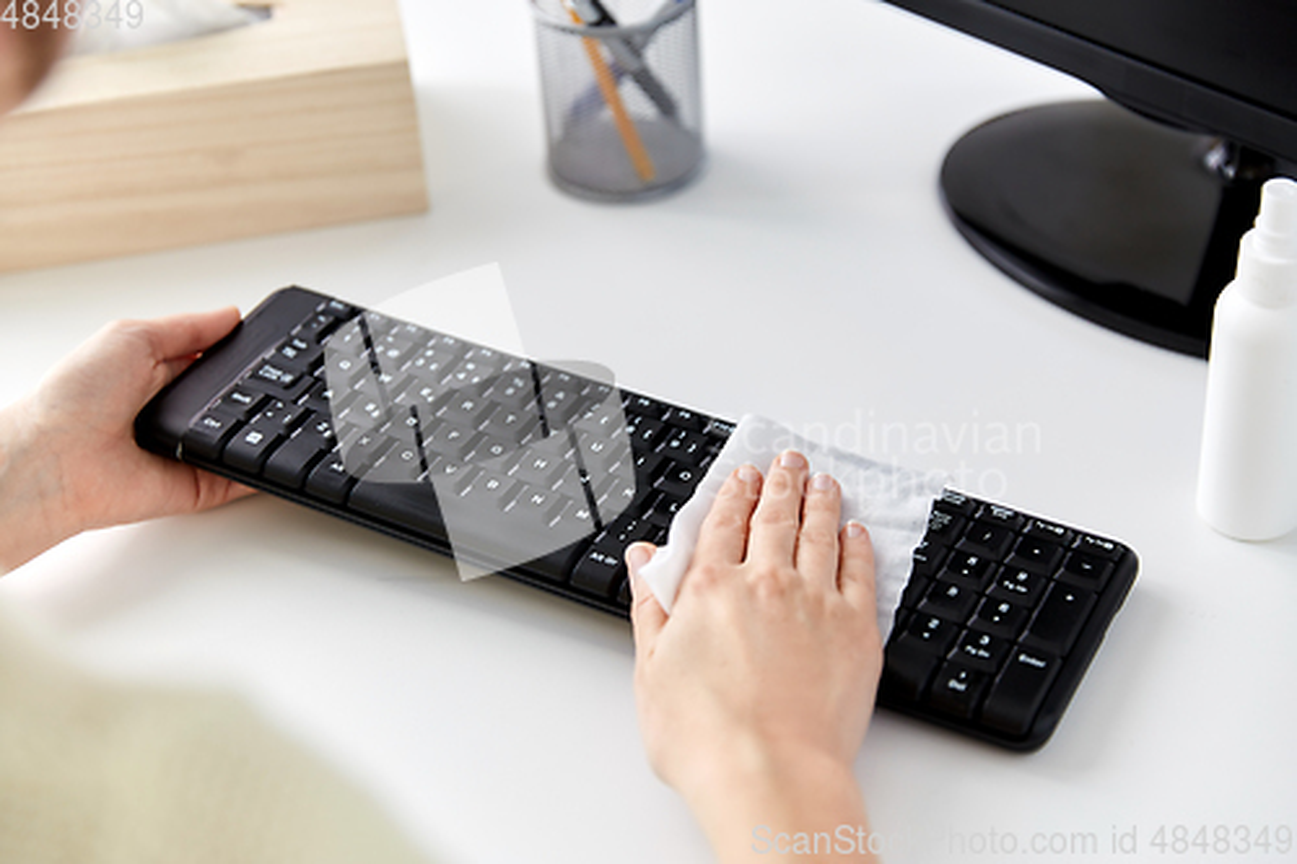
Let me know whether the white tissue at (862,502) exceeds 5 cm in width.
yes
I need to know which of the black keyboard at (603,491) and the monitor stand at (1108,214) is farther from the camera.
the monitor stand
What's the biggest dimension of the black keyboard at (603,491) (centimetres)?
around 43.5 cm
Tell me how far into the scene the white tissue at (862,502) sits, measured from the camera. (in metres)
around 0.881 m
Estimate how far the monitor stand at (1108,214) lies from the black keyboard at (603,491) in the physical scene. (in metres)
around 0.355 m
